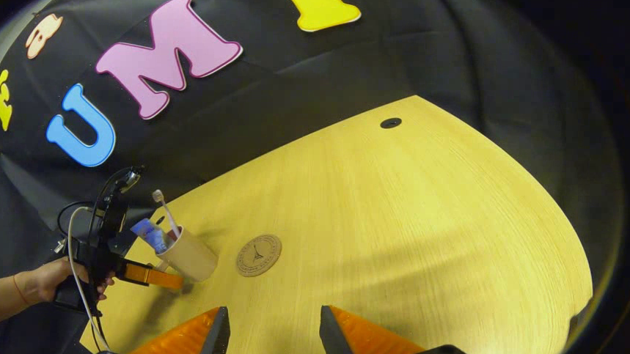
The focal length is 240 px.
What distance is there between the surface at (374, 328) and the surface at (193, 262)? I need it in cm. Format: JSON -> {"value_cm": 33.8}
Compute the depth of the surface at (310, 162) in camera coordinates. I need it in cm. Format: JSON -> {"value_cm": 53.7}
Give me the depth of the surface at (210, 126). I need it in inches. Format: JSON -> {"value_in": 24.3}
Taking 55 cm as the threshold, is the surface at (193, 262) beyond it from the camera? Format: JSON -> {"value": false}
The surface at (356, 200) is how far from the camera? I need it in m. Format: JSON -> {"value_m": 0.361}
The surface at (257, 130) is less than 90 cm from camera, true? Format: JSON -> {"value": true}
